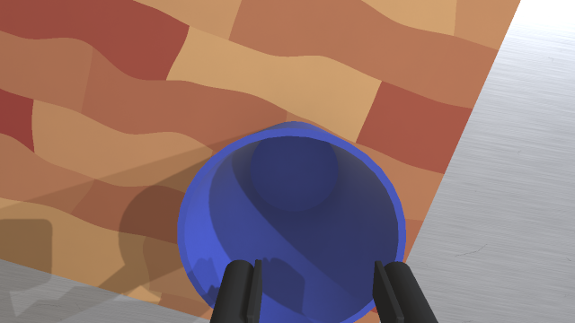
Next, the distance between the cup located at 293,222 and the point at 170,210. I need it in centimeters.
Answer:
8.8 cm
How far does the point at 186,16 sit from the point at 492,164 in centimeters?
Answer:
21.9 cm
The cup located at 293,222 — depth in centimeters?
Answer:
25.3 cm
